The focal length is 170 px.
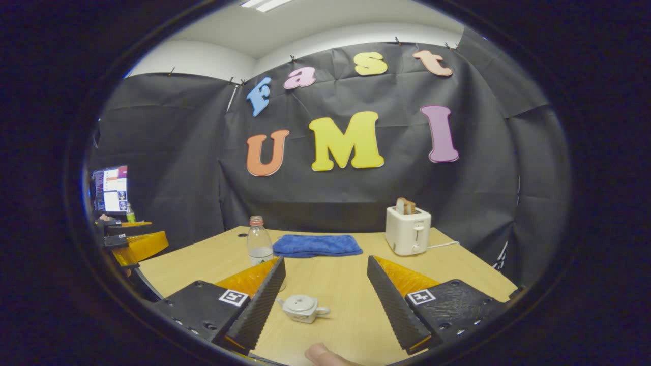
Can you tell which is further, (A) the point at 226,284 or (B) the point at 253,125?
(B) the point at 253,125

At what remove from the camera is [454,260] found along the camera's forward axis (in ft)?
1.17

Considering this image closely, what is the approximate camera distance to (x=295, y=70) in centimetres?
94.1

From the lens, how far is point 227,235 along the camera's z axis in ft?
2.47

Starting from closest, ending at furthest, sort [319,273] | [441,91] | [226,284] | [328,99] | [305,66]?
[226,284]
[319,273]
[441,91]
[328,99]
[305,66]

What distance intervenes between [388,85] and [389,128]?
0.32 metres

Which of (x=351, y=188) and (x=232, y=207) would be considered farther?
(x=232, y=207)

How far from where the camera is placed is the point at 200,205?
2.781 feet

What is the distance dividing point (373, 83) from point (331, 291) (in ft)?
3.53

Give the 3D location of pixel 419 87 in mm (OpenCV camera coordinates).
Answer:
(491, -591, 612)

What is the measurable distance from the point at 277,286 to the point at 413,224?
0.48m

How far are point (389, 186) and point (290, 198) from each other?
0.51 meters

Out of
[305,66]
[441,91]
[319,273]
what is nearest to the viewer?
[319,273]

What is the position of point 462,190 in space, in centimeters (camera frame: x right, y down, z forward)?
(61.7, 2.5, 55.8)

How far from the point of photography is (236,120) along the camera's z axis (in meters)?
1.05

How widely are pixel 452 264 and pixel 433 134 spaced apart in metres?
0.60

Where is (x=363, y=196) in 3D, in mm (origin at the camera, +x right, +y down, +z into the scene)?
(173, 58, 746)

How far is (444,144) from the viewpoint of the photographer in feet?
1.87

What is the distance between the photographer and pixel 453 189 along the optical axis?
22.85 inches

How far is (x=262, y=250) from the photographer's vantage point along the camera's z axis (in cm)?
32.0

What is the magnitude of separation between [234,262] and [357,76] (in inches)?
48.18

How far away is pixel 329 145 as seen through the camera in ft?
2.66

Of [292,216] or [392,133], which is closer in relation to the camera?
[392,133]
